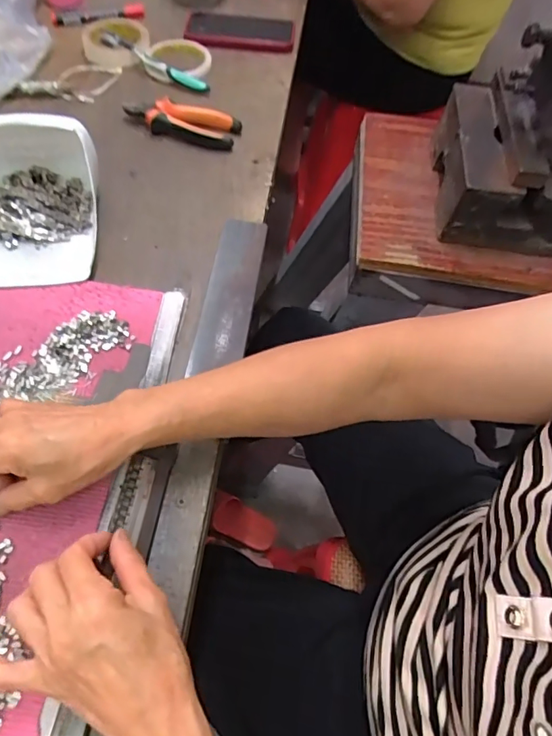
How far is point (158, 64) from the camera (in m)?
0.693
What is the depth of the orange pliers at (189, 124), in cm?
62.9
